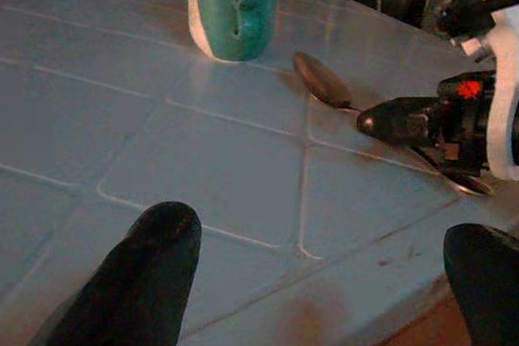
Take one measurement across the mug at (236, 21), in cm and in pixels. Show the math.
Actual size ≈ 7.0 cm
Edges: (189, 21), (273, 21)
Size in the image = 273 − 189 = 84 px
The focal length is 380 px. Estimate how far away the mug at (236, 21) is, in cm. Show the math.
Depth = focal length × actual size ÷ size in the image = 380 × 7.0 ÷ 84 = 31.7 cm
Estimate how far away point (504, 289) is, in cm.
7.5
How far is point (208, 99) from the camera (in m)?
0.279
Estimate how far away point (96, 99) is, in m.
0.254
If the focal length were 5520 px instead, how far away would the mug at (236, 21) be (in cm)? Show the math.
Depth = focal length × actual size ÷ size in the image = 5520 × 7.0 ÷ 84 = 460.0 cm
